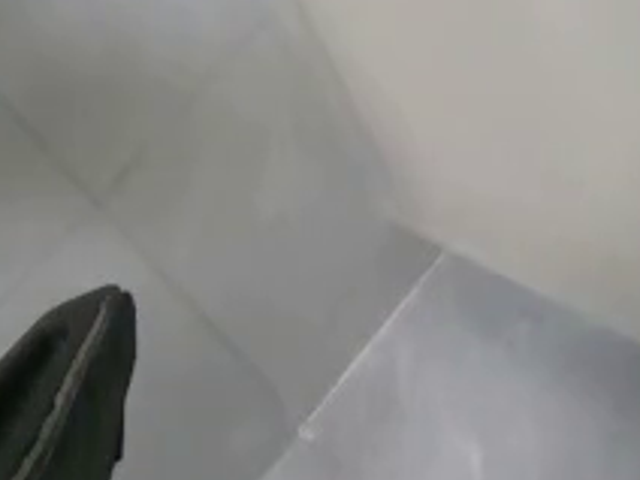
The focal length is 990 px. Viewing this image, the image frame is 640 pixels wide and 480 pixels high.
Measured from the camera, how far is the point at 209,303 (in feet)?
2.805

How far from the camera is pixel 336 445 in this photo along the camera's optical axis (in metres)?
1.049

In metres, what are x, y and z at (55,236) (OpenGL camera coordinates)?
(-0.183, -0.001, -0.735)

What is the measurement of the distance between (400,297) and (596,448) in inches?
9.84

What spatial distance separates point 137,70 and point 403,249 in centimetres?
35.9

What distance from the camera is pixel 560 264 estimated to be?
2.409ft

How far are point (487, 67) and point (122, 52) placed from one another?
0.848ft

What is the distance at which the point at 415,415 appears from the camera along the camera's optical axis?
102.0cm

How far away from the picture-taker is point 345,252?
93.8 cm

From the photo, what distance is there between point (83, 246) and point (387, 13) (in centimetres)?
28.4

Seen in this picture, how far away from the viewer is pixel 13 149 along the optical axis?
0.687 metres

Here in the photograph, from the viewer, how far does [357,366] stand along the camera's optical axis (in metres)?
1.072

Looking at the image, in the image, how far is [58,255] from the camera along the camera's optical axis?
0.742 metres

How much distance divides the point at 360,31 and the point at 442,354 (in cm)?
45.1

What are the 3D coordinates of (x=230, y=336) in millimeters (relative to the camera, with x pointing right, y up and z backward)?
(-75, -88, -890)

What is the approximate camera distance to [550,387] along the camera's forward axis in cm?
96.0

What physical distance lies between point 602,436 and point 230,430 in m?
0.354

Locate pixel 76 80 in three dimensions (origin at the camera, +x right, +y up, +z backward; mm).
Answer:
(-157, 104, -698)
